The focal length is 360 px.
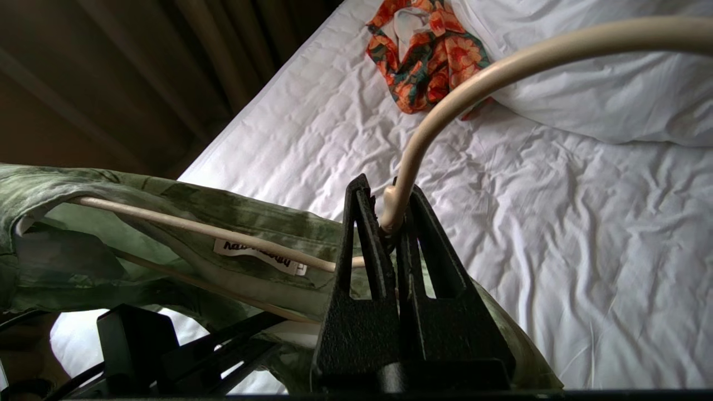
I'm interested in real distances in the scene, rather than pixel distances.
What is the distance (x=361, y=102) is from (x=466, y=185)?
0.35 m

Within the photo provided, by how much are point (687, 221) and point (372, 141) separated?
2.172 ft

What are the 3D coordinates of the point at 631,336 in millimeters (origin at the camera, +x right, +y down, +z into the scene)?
(477, 233, 616)

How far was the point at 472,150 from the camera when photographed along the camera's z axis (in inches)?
32.95

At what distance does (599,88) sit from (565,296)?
1.388 feet

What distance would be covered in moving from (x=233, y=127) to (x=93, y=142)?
847 millimetres

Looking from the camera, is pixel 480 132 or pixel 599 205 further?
pixel 480 132

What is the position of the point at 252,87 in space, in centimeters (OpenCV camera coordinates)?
(-50.1, -54.9, 169.9)

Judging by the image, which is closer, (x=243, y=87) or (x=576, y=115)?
(x=576, y=115)

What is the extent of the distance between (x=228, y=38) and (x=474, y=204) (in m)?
1.26

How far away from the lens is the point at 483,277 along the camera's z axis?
27.48 inches

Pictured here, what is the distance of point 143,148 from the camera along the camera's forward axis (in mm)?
1571

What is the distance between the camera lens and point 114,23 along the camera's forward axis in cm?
130.8

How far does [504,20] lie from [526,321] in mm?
628

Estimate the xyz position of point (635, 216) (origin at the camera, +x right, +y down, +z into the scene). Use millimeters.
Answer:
(557, 29, 709)

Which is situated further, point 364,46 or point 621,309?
point 364,46

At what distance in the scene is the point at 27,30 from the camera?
115.2 centimetres

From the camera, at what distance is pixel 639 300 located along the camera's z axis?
2.107 feet

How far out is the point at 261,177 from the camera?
873mm

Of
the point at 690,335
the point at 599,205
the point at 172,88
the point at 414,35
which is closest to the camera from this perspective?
the point at 690,335

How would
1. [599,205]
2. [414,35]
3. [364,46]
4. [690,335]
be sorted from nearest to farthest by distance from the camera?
[690,335] → [599,205] → [414,35] → [364,46]

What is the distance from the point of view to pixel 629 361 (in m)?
0.60

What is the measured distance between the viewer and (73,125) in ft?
4.39
